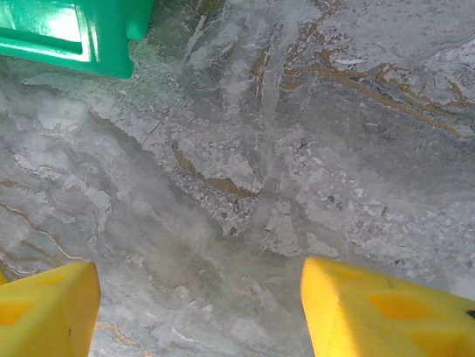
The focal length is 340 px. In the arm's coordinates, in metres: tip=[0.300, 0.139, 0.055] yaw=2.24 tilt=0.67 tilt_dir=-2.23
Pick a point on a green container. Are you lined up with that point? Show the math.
Green container: pixel (25, 13)
Going straight down, the gripper lands at: (220, 260)
Offset right in the image ≈ -0.059 m
Offset up in the image ≈ 0.088 m
Image right, in the arm's axes = (cos(yaw), sin(yaw)) = (cos(2.24), sin(2.24)) = (-0.620, 0.784)
Image up, in the arm's axes = (-sin(yaw), cos(yaw)) = (-0.784, -0.620)
Move = offset right * image right + offset up * image up = -0.059 * (-0.620, 0.784) + 0.088 * (-0.784, -0.620) = (-0.032, -0.101) m
Goal = tip + move = (0.300, 0.139) + (-0.032, -0.101) = (0.268, 0.038) m
Length of the move = sqrt((-0.032)^2 + (-0.101)^2) = 0.106 m
Lined up (within 0.02 m)? 0.106 >= 0.02, so no
